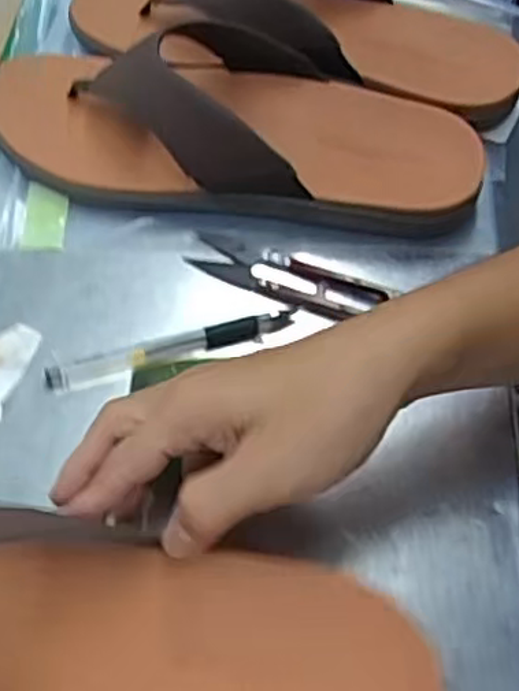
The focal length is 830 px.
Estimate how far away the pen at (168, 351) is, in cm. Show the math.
Edge pixels: (44, 383), (292, 317)
Physical size across the view: about 13.2 cm
Size in the image = sqrt((292 - 44)^2 + (383 - 317)^2) = 257 px
Depth = focal length * physical size / size in the image = 830 * 13.2 / 257 = 42.6 cm
